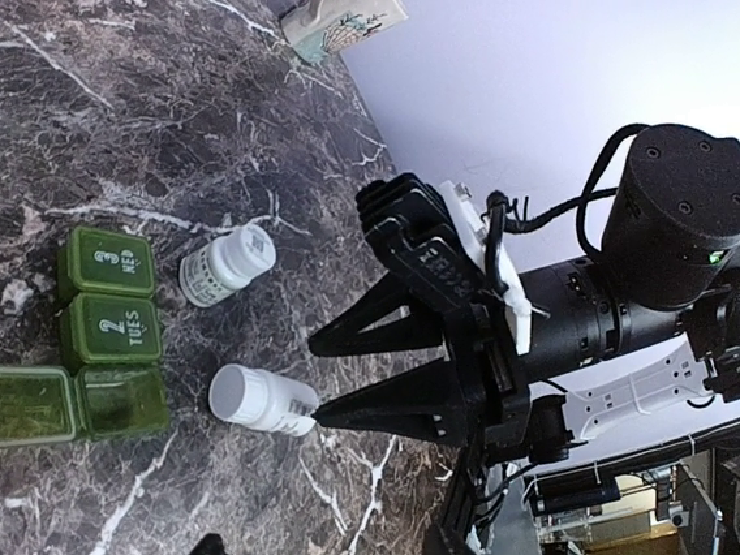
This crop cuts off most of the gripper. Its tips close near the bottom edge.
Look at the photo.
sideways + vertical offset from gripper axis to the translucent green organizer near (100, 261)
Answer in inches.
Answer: Left 3.7 inches; up 1.5 inches
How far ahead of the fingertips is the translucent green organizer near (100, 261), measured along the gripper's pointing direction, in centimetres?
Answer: 10.0 centimetres
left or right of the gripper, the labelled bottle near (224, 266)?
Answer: Left
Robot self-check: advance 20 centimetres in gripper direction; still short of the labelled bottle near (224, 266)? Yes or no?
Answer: No
